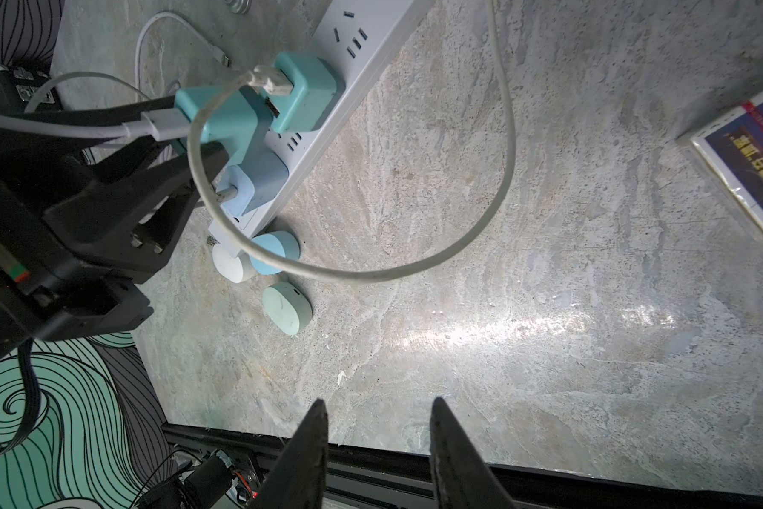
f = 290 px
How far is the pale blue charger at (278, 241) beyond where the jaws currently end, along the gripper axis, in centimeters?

20 centimeters

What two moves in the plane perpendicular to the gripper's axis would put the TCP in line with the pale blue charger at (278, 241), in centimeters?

10 centimeters to the left and 3 centimeters down

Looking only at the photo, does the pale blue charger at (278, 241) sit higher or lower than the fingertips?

higher

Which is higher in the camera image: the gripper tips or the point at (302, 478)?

the gripper tips

